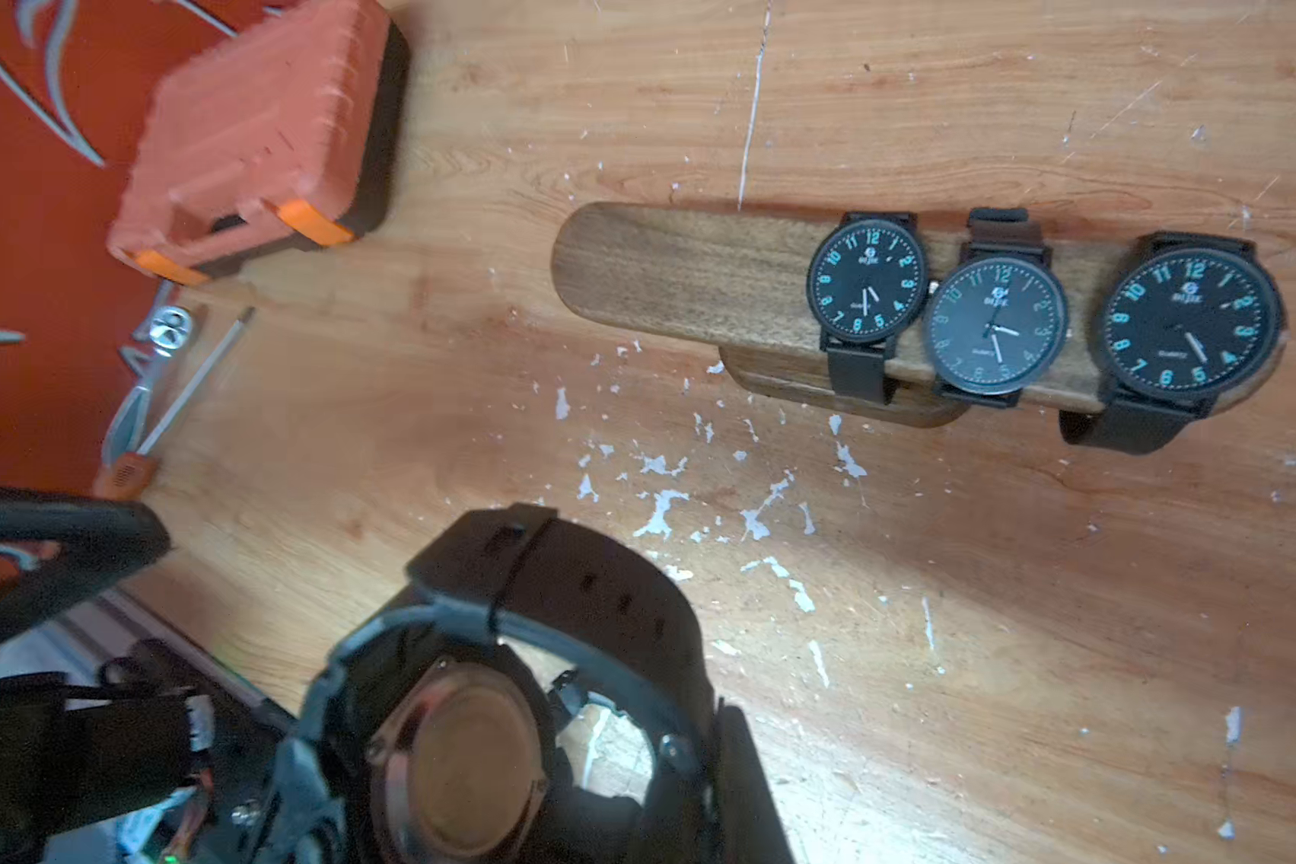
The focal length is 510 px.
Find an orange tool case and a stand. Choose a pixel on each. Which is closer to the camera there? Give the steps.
Orange tool case: pixel (254, 135), depth ~ 40.4 cm
Stand: pixel (706, 277), depth ~ 20.6 cm
Comparison: 20.6 < 40.4
Closer: stand
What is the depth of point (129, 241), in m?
0.434
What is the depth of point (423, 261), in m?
0.392
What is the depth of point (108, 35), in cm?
45.4
